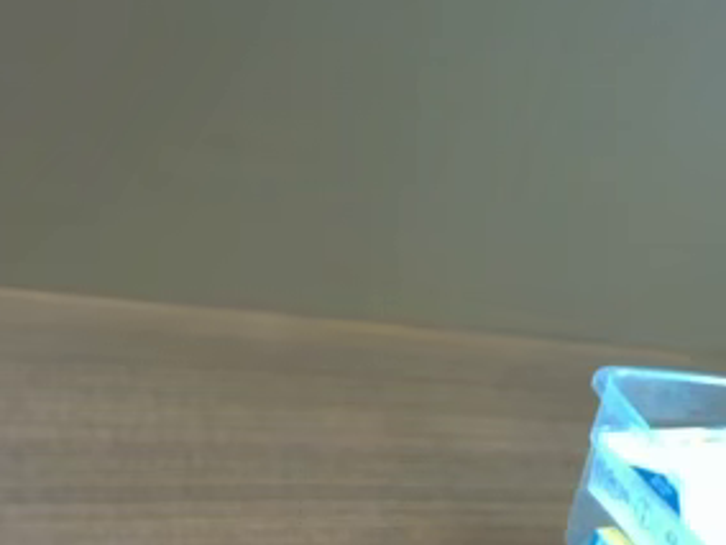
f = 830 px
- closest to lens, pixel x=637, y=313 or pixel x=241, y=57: Pixel x=241, y=57.
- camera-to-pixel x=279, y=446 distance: 473mm.
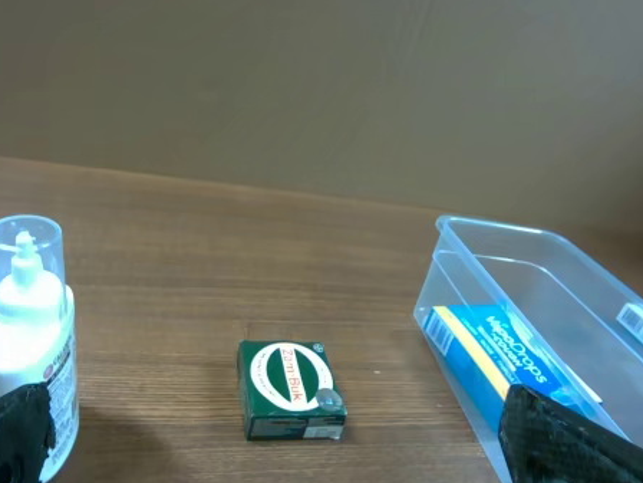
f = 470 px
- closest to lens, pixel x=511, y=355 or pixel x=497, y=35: Pixel x=511, y=355.
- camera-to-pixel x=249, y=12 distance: 516mm.
